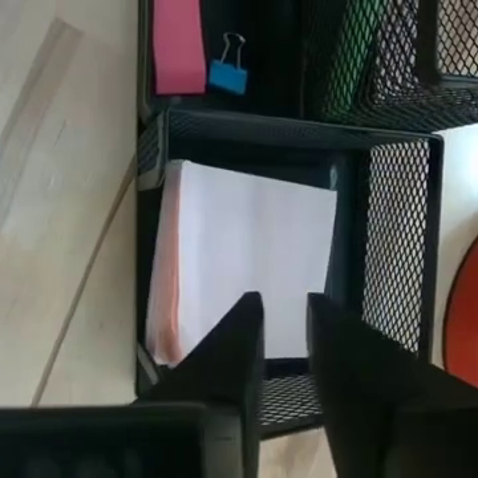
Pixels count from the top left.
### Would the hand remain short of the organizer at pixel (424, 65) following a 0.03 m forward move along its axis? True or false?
False

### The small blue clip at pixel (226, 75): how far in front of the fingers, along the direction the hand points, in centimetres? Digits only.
8.5

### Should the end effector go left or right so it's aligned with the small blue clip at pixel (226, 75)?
left

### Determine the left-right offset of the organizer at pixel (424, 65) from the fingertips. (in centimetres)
right: 3.1

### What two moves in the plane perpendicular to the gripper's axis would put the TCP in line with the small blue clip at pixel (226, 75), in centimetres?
left: 2.1 and up: 5.6

